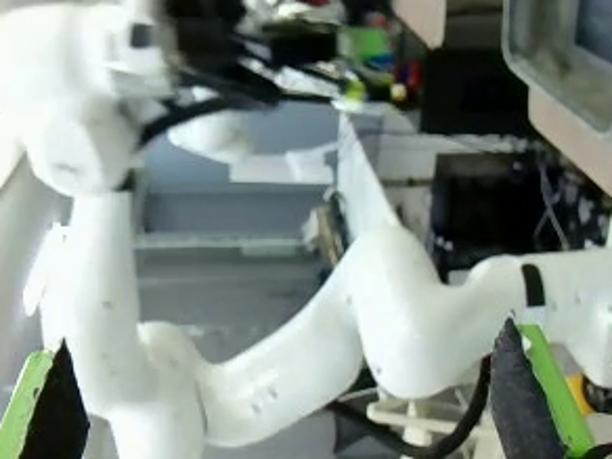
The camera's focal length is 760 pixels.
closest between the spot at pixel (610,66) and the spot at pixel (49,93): The spot at pixel (49,93).
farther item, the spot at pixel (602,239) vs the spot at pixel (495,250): The spot at pixel (495,250).
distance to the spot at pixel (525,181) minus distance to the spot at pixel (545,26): 2.1 m.
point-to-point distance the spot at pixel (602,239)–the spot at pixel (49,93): 2.3 m.
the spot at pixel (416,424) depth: 2.4 m.
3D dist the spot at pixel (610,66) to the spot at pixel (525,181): 2.3 m.
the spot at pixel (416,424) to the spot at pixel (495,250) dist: 0.9 m.
